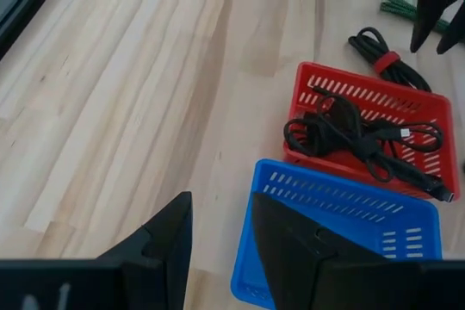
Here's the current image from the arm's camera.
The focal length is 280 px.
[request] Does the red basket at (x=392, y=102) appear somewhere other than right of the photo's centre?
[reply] No
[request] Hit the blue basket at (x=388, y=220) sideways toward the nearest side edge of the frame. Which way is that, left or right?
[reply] Right
